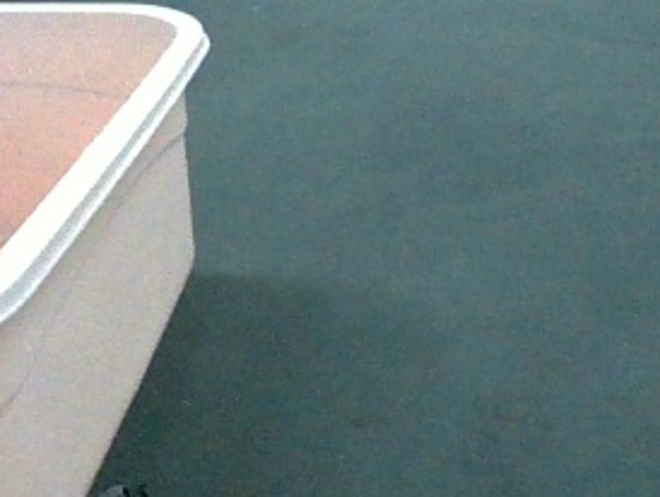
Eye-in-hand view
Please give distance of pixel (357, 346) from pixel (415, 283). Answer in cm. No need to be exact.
7 cm
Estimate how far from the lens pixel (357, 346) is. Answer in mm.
508 mm
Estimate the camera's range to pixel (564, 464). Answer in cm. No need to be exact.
41 cm
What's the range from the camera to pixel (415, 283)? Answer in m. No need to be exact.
0.57 m
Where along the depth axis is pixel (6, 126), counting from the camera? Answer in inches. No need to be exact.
22 in
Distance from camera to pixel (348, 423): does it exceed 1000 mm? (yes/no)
no
